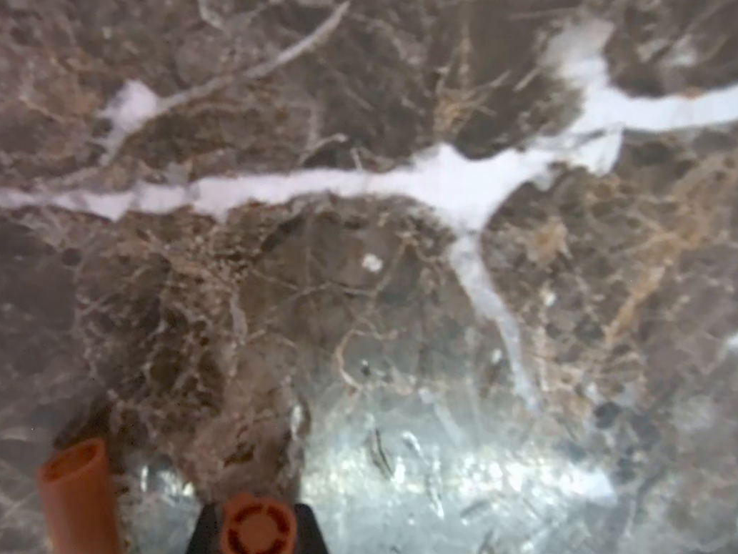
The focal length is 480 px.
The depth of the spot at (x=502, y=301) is 3.9 inches.
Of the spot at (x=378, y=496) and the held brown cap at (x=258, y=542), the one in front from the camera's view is the held brown cap at (x=258, y=542).
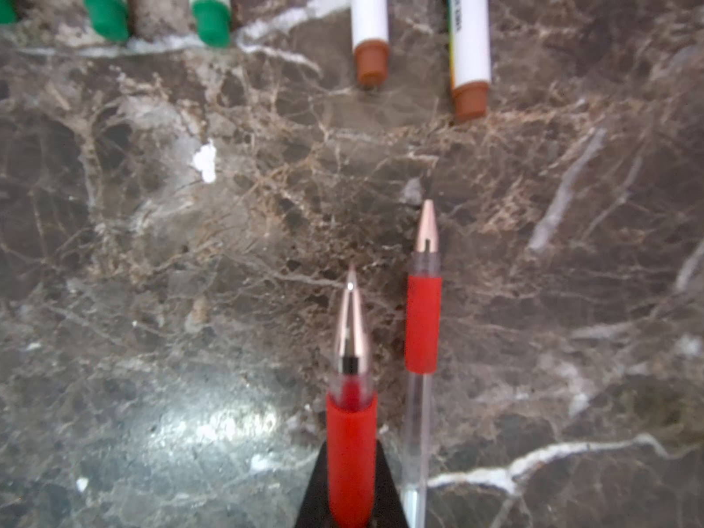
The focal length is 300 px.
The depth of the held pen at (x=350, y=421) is 2.2 inches.
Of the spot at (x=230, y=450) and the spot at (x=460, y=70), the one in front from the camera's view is the spot at (x=460, y=70).
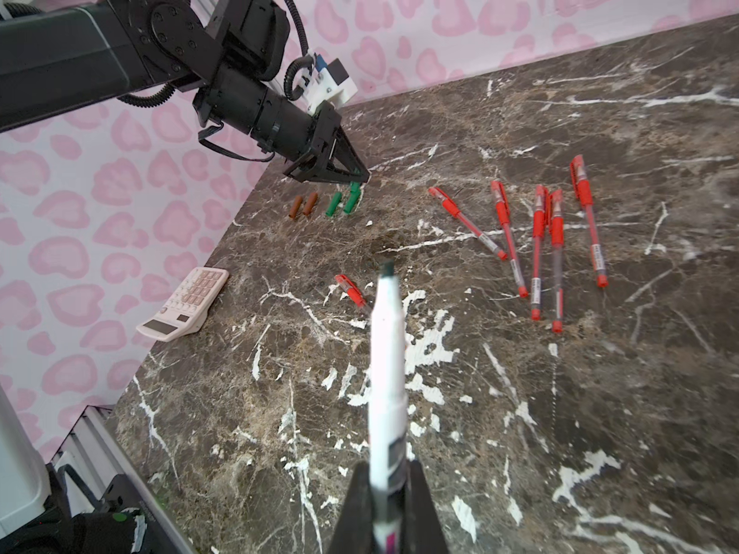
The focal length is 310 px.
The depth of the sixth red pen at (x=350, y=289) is 15.8 inches.
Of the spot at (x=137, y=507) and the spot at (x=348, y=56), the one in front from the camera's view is the spot at (x=137, y=507).
